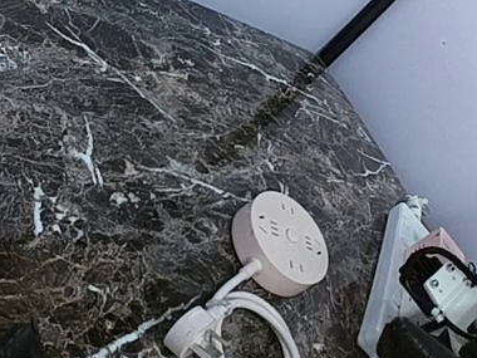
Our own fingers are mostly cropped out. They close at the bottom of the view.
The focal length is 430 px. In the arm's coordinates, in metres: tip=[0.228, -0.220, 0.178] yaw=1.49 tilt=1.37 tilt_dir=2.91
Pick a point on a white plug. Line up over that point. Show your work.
White plug: at (192, 332)
Where the gripper would land: below the picture
Offset right in the picture ≈ 0.084 m
Offset up in the picture ≈ 0.075 m
Picture right, in the arm's axes = (cos(yaw), sin(yaw)) = (cos(1.49), sin(1.49)) = (0.081, 0.997)
Picture up, in the arm's axes = (-sin(yaw), cos(yaw)) = (-0.997, 0.081)
Move = offset right × picture right + offset up × picture up = 0.084 × (0.081, 0.997) + 0.075 × (-0.997, 0.081) = (-0.068, 0.090) m
New position = tip + move = (0.228, -0.220) + (-0.068, 0.090) = (0.160, -0.130) m
Length of the move = √((-0.068)² + 0.090²) = 0.113 m
Already lined up (within 0.02 m)? 0.113 ≥ 0.02, so no
